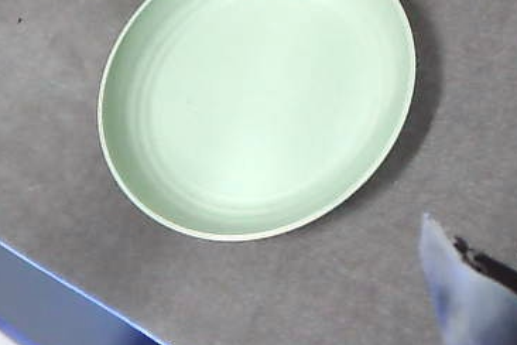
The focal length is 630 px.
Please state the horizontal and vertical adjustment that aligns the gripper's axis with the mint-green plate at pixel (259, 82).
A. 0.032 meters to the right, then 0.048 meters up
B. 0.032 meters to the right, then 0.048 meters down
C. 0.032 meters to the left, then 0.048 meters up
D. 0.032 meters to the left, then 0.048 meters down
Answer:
B
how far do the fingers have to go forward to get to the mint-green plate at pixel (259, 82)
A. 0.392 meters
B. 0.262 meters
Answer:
B
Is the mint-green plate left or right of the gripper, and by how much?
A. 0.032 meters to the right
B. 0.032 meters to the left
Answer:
A
